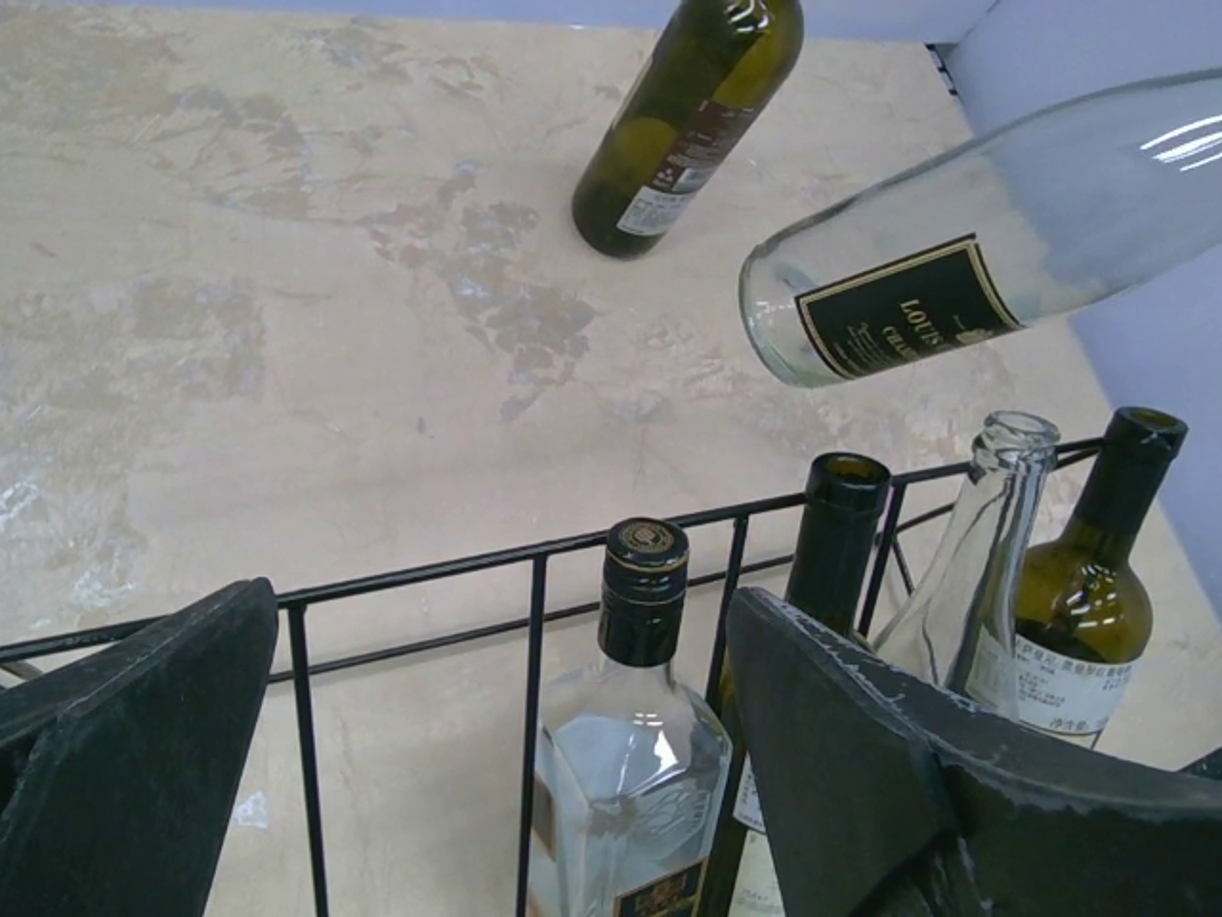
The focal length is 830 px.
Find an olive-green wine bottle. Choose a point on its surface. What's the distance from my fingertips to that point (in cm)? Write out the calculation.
Where the fingertips would meet: at (500, 599), depth ≈ 14.8 cm
Olive-green wine bottle: at (724, 56), depth ≈ 44.9 cm
Forward = object depth - fingertip depth = 44.9 - 14.8 = 30.1 cm
Right of the fingertips ≈ 10.8 cm
Down from the fingertips ≈ -24.7 cm
Straight-line distance = √(forward² + right² + down²) = √(30.1² + 10.8² + (-24.7)²) = 40.4 cm
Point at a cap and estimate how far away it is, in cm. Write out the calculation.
Location: (646, 545)
Opposite edges: (639, 666), (649, 519)
Size in pixels = √((649 - 639)² + (666 - 519)²) = 147 px
Actual size ≈ 5.2 cm
Depth = focal length × actual size / size in pixels = 830 × 5.2 / 147 = 29.4 cm
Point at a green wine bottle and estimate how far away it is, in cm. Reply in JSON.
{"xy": [1085, 619], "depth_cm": 40.5}
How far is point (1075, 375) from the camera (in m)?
0.740
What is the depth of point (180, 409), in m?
0.468
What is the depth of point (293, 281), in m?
0.519
